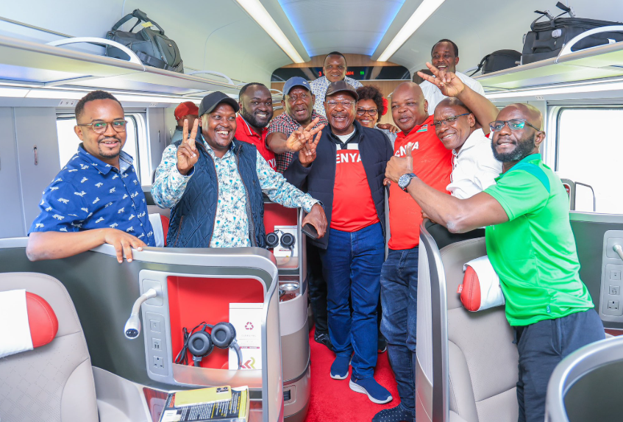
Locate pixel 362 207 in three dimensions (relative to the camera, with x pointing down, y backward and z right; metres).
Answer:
(-0.03, -3.42, 0.39)

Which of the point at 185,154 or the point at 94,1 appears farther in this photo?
the point at 94,1

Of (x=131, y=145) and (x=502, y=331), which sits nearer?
(x=502, y=331)

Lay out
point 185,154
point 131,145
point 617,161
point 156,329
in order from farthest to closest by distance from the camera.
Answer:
point 131,145 → point 617,161 → point 185,154 → point 156,329

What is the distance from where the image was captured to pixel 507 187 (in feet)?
6.30

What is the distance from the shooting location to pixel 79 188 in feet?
6.82

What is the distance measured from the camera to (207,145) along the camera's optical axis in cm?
277

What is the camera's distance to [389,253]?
3152mm

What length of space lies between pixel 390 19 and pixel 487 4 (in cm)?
290

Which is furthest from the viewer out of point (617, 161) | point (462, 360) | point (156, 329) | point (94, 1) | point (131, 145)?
point (131, 145)

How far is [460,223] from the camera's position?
1.96 metres

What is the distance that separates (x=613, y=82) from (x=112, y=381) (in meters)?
3.89

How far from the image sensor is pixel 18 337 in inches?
63.1

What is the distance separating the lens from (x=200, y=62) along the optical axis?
21.4 ft

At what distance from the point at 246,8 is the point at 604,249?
16.5ft

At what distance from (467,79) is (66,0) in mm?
3456

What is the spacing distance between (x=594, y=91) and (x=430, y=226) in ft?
8.99

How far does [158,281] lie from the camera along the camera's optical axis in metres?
1.70

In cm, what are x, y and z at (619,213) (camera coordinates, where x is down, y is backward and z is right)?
(1, -242, 167)

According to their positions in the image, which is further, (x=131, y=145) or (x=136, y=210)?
(x=131, y=145)

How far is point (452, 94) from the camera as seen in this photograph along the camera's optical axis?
2729 mm

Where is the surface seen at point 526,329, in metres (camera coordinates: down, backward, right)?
(0.54, -2.03, 0.97)

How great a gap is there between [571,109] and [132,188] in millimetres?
4854
